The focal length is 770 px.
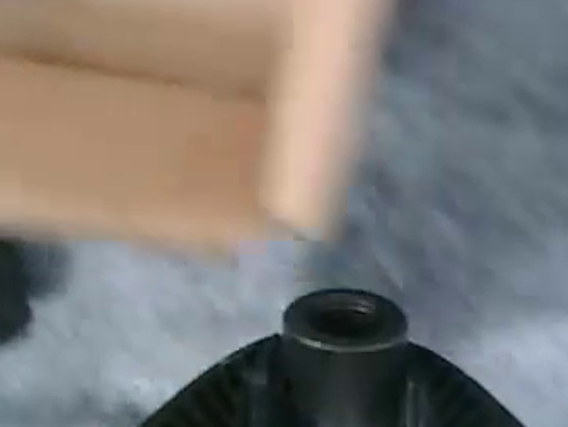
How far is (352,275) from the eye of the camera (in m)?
0.121

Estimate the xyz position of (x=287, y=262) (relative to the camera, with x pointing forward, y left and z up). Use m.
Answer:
(0.122, -0.001, -0.008)

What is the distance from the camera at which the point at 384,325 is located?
0.357 feet

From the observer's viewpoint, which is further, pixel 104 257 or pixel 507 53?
pixel 104 257

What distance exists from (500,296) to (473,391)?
0.019 metres

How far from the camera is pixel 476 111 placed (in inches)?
4.24

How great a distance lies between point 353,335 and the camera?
0.358ft

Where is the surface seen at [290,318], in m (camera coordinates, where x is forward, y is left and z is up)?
(0.109, -0.001, -0.015)

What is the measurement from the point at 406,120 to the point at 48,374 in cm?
7.5

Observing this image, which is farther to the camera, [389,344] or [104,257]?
[104,257]

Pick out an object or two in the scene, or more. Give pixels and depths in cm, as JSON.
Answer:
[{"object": "dark sleeve", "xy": [336, 421], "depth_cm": 10.8}]

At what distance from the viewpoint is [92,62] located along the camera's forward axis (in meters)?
0.115

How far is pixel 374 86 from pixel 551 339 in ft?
0.165

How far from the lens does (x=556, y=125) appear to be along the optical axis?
107mm

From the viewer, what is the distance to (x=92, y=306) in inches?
5.14

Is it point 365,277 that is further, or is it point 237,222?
point 365,277

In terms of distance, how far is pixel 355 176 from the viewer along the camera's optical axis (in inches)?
4.51

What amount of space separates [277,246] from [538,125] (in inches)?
1.72
